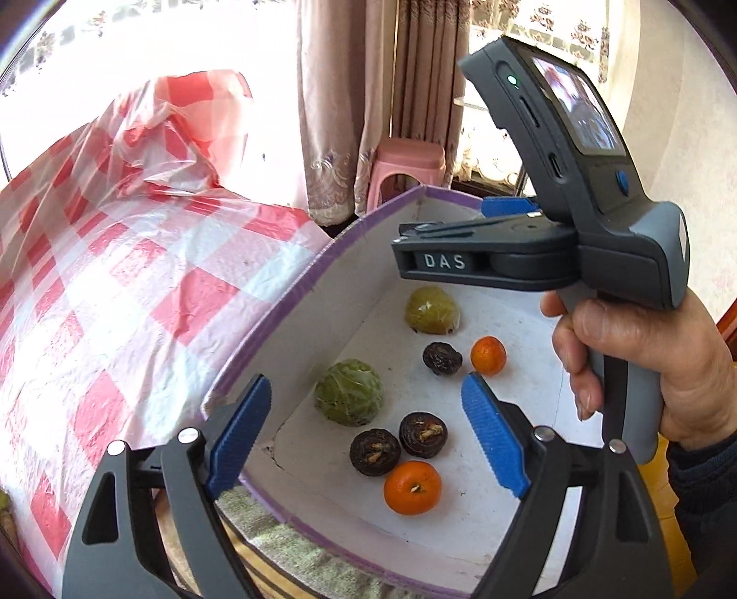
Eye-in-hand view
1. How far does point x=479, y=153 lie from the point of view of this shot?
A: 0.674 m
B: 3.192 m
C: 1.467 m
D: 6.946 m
C: 1.467 m
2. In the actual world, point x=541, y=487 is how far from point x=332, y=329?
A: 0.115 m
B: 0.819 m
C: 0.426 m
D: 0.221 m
D: 0.221 m
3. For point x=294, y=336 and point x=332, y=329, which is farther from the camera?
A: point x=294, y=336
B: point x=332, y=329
B: point x=332, y=329
